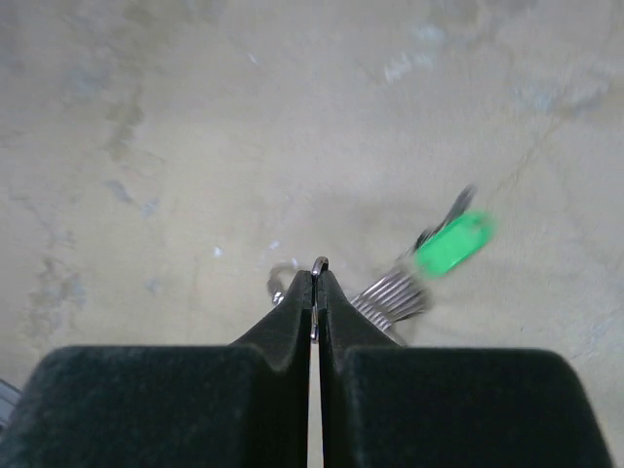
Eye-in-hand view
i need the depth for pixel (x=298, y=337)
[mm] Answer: 84
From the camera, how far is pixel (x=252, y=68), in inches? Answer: 11
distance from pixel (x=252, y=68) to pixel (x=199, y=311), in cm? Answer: 20
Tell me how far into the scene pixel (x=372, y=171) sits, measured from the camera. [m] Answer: 0.25
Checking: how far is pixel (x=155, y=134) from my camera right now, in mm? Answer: 333
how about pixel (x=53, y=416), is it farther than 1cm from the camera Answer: Yes
